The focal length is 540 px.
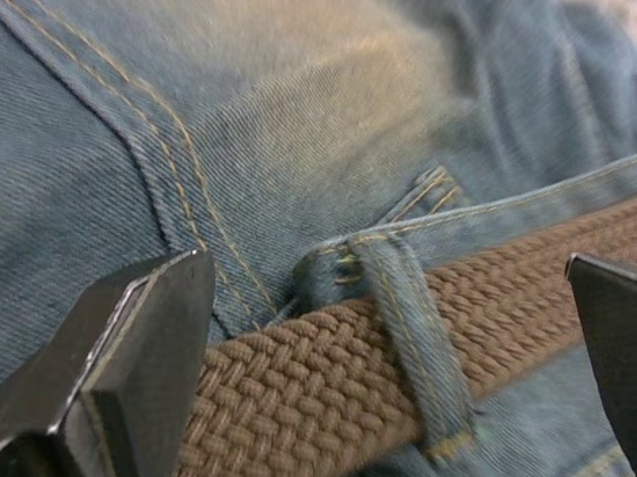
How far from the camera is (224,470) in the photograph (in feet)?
0.292

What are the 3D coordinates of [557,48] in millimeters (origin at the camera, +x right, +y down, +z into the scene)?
(99, -79, 218)

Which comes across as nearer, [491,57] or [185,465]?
[185,465]

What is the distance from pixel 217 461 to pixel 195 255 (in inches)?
1.38

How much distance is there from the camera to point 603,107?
0.692ft

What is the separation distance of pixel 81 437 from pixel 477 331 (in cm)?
9.0

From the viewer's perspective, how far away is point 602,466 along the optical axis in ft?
0.402

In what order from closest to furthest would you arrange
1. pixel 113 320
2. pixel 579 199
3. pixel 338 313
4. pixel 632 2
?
1. pixel 113 320
2. pixel 338 313
3. pixel 579 199
4. pixel 632 2

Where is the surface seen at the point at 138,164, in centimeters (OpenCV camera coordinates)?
(-3.9, -1.6, 11.9)

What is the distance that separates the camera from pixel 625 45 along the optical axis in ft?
0.838

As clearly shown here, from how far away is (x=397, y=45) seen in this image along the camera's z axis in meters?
0.183

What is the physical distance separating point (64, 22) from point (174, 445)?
105mm

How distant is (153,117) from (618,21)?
0.836 feet

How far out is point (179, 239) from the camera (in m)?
0.116

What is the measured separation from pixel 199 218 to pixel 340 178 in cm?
4.0

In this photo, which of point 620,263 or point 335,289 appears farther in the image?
point 335,289

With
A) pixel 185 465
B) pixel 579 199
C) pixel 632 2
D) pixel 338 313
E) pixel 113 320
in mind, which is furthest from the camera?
pixel 632 2

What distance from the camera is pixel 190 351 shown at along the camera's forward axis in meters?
0.083

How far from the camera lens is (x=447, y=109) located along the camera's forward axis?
0.177 metres

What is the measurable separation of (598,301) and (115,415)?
76 millimetres

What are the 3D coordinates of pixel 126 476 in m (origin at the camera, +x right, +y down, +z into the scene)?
(-0.023, 0.029, 0.064)

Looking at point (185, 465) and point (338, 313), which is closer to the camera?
point (185, 465)

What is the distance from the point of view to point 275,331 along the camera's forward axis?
0.355ft
